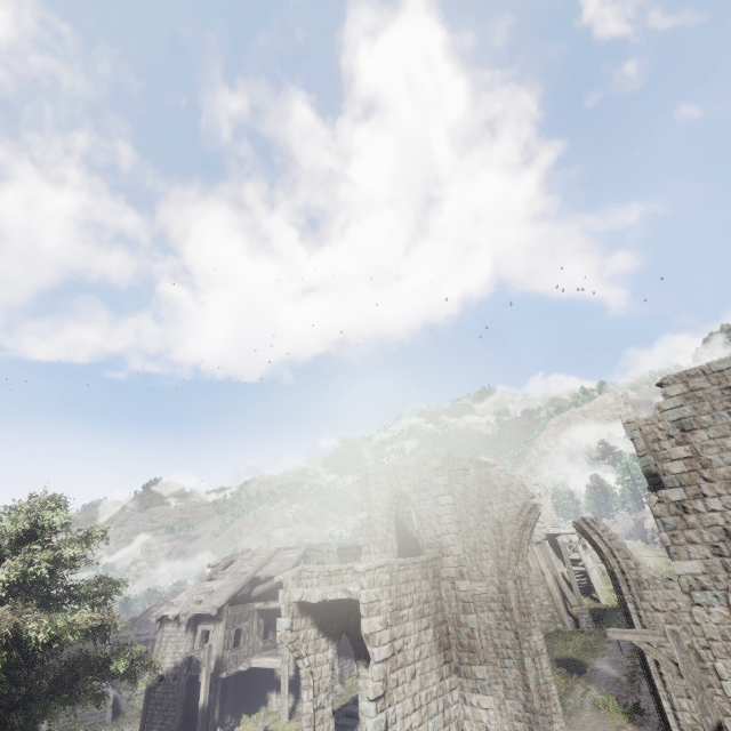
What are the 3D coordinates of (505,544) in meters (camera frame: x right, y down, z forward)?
(5.78, 7.39, 15.11)

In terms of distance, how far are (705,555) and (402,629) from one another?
1009 cm

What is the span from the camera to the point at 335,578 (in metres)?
15.8

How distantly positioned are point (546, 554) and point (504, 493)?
52.5 feet

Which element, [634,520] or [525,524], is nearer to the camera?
[525,524]

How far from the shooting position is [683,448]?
40.3 feet

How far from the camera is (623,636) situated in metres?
8.49

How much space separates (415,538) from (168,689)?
1584 centimetres

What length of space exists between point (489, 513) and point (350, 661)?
17570mm

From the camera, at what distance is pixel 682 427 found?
12.5 metres

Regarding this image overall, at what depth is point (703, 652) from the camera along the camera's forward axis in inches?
421

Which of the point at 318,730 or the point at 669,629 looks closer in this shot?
the point at 669,629

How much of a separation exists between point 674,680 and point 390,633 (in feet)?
28.2

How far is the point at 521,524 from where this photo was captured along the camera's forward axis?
1478 cm

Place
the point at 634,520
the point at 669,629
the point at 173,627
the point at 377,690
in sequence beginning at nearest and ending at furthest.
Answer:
the point at 669,629, the point at 377,690, the point at 173,627, the point at 634,520

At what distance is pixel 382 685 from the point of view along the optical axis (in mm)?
11750

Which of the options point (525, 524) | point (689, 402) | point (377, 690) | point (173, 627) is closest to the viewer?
point (377, 690)

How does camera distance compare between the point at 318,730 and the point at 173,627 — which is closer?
the point at 318,730

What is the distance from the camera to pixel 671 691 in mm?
10711

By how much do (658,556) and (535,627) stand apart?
116ft

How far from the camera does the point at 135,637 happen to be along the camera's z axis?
45.1m

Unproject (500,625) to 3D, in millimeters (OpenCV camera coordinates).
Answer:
(5306, 10186, 14328)

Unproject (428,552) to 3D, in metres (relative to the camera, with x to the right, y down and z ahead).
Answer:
(2.91, 8.58, 16.80)
